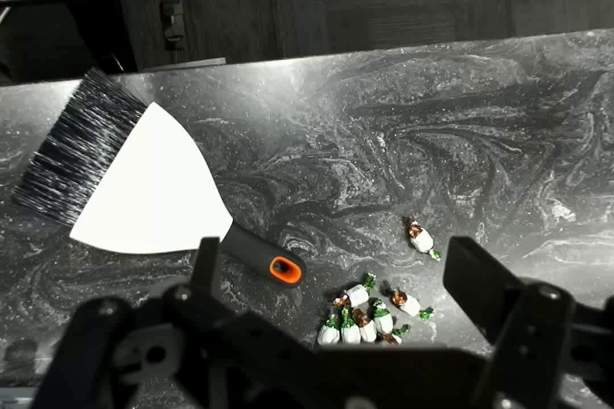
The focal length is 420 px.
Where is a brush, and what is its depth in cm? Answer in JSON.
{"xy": [117, 180], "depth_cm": 39.1}
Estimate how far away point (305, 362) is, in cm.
8.2
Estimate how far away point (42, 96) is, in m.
0.393
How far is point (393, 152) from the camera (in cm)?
47.3
